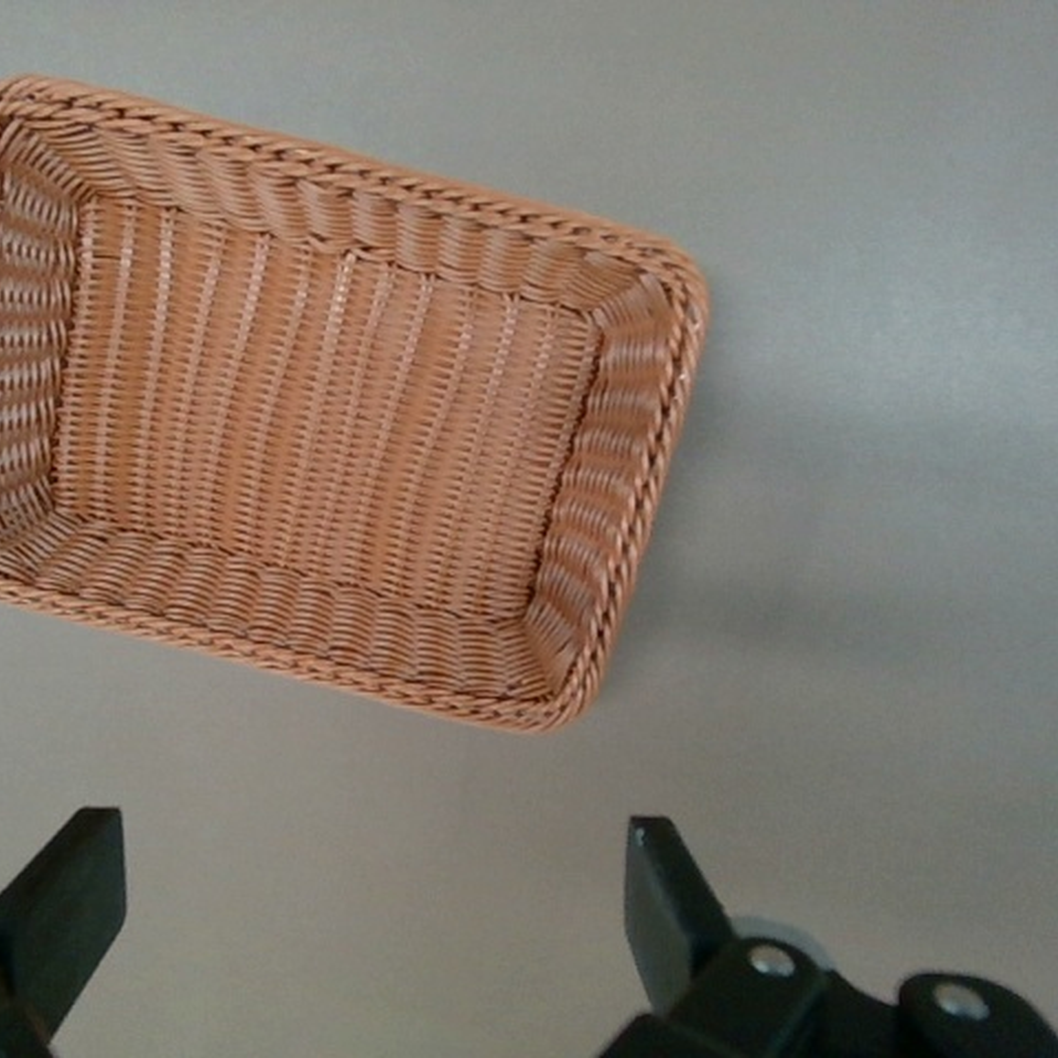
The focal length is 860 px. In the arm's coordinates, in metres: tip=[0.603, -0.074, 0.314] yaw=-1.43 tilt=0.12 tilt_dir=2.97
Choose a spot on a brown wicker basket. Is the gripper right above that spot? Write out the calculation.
Brown wicker basket: pixel (303, 408)
Going straight down, the gripper lands at: (432, 538)
Gap right in the picture: about -0.067 m
Gap up in the picture: about 0.071 m
Picture right, in the arm's axes = (cos(yaw), sin(yaw)) = (cos(-1.43), sin(-1.43)) = (0.140, -0.990)
Picture up, in the arm's axes = (-sin(yaw), cos(yaw)) = (0.990, 0.140)
Move = gap right * picture right + gap up * picture up = -0.067 * (0.140, -0.990) + 0.071 * (0.990, 0.140) = (0.061, 0.076) m
Target = tip + move = (0.603, -0.074) + (0.061, 0.076) = (0.664, 0.002) m
Distance to move = sqrt(0.061^2 + 0.076^2) = 0.097 m
Lined up (within 0.02 m)? 0.097 >= 0.02, so no
